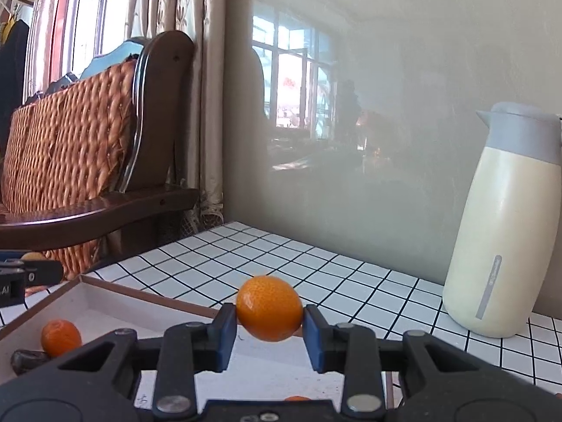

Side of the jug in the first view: right.
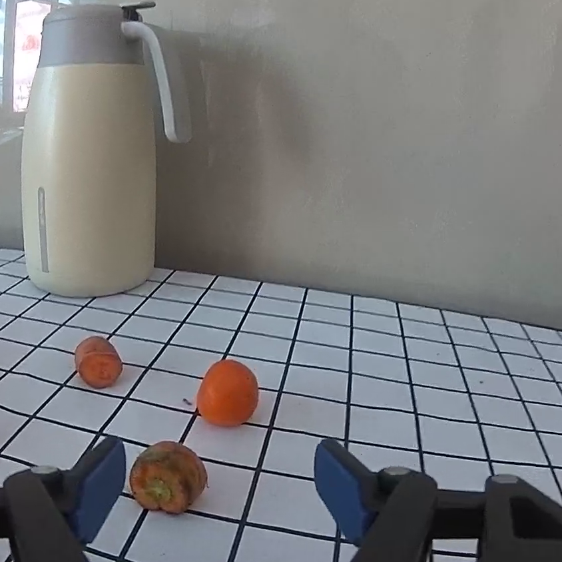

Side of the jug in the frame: left.
